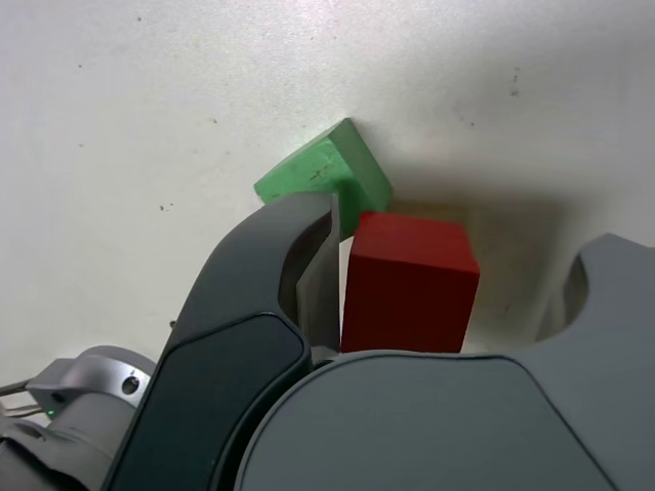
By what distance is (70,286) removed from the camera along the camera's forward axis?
0.280 metres

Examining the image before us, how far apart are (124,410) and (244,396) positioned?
0.278 meters

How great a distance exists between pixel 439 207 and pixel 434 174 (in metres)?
0.017

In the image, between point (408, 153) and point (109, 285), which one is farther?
point (109, 285)

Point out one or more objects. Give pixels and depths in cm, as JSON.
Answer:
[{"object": "green cube", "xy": [327, 173], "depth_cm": 15.3}]

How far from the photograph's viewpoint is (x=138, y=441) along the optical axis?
58 millimetres

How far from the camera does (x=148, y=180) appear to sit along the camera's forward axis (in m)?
0.222

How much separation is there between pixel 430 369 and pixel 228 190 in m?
0.174

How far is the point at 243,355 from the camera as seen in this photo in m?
0.068

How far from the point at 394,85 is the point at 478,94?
0.113ft

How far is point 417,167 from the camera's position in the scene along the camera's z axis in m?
0.184

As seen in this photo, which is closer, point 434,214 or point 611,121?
point 611,121

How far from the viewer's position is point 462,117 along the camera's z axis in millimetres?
169

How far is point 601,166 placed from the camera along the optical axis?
0.166 m

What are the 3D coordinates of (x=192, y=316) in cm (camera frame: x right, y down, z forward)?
(-2.6, 1.4, 7.6)

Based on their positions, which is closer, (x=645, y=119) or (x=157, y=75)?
(x=645, y=119)

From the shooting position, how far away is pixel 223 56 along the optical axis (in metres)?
0.180

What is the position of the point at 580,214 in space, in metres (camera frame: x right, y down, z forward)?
(0.112, -0.014, 0.177)
